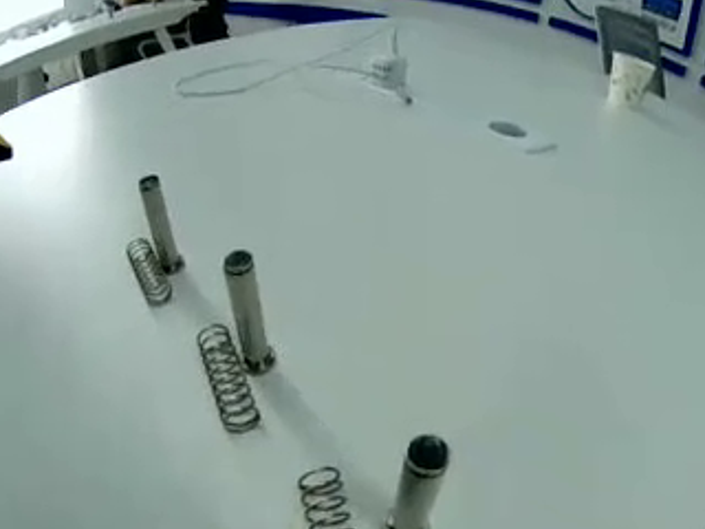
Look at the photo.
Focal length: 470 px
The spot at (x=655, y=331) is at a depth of 22 cm.
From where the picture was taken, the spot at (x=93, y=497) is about 14 cm away.
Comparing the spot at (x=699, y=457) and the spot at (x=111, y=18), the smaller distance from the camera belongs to the spot at (x=699, y=457).
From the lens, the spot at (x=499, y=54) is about 79 cm away.
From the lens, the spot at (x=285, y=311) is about 23 cm away.
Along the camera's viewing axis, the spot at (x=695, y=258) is 28 cm out.
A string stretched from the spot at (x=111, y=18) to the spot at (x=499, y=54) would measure 208 cm.
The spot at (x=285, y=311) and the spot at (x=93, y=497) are 12 cm apart.
